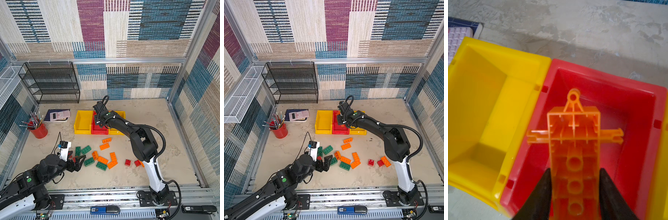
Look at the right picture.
With depth held fixed, what translation aligns the gripper with the red bin at pixel x=639, y=106 (inches)? Use signs: + is left and up.
[-3.1, 0.9]
How far from the camera would you say the red bin at pixel x=639, y=106 is (inches)?
5.8
